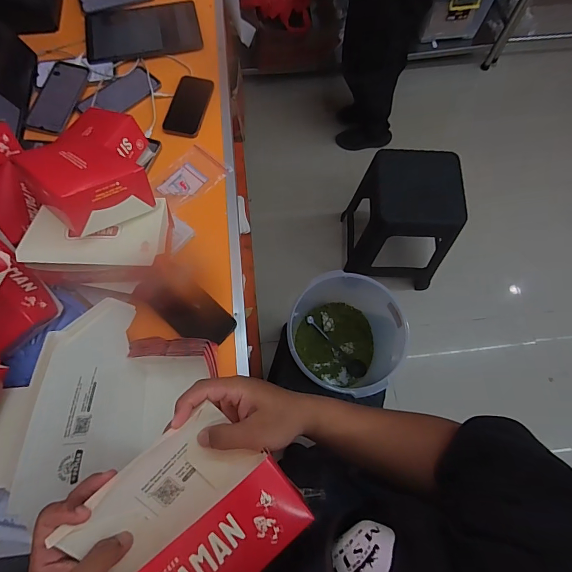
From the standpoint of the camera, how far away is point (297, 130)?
1.85 m

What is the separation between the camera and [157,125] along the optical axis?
759 mm

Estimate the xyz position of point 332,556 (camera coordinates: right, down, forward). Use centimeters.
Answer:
(3.5, 20.4, 28.3)

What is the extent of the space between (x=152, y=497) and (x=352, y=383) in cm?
64.8

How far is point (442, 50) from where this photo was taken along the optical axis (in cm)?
180.0

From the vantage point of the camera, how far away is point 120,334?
527 millimetres

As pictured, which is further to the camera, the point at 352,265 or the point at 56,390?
the point at 352,265

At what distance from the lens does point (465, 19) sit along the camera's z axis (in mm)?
1658

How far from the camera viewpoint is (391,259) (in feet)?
5.70

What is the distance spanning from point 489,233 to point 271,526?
2001 mm

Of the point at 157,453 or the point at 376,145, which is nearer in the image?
the point at 157,453

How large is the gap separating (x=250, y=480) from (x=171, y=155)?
0.64 meters

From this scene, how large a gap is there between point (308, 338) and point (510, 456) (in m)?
0.61

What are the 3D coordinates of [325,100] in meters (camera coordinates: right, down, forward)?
(0.188, -0.892, 1.809)

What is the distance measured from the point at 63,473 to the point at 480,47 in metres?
2.34

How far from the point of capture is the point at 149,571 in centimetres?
27.2

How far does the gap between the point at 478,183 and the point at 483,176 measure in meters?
0.04

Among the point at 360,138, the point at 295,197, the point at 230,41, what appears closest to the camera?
the point at 230,41

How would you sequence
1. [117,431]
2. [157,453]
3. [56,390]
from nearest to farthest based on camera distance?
[157,453] < [56,390] < [117,431]

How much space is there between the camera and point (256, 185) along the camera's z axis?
1940 mm

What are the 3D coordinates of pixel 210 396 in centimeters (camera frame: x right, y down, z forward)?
(-7.3, 10.7, 36.2)

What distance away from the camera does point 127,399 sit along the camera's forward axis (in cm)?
53.5

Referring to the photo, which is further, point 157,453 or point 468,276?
point 468,276
